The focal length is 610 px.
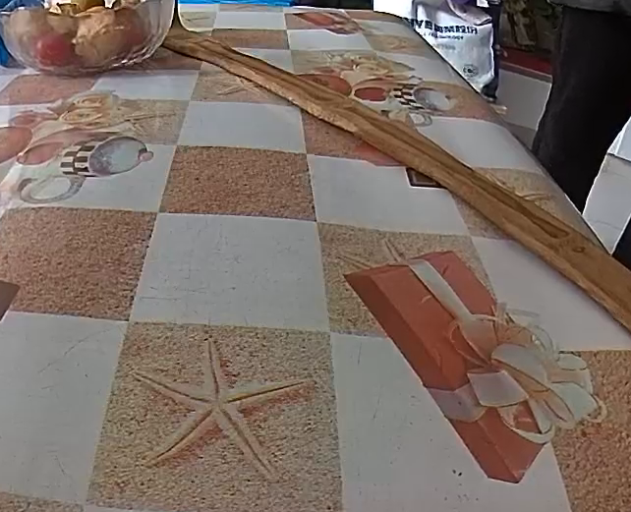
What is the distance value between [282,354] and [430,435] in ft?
0.157

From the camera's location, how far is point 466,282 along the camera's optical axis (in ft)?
0.711

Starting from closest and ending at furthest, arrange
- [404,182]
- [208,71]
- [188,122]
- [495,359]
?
1. [495,359]
2. [404,182]
3. [188,122]
4. [208,71]

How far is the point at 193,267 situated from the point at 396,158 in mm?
130

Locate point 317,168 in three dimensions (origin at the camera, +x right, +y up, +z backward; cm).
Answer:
(0.2, 4.0, -27.7)

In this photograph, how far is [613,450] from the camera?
158mm

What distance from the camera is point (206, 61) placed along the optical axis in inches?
15.98

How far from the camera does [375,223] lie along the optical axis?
0.797ft

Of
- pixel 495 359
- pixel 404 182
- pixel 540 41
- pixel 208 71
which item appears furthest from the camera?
pixel 540 41

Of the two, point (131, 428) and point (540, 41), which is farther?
point (540, 41)

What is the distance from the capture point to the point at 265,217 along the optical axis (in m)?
0.234

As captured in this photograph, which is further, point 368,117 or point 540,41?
point 540,41

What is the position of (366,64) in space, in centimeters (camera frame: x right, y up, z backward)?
(3.9, 14.0, -42.5)

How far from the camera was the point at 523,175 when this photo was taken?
29.8 cm

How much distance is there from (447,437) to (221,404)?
0.061m

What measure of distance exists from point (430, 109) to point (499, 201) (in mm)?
127

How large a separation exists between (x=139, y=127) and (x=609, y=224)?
1.527 metres

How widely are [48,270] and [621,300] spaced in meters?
0.202

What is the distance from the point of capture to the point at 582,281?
0.213 m

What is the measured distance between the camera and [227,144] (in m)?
0.288

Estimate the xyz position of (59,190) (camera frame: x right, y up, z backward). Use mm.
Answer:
(-103, 31, -236)

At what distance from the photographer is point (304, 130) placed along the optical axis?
0.314m

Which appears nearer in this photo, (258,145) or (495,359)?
(495,359)
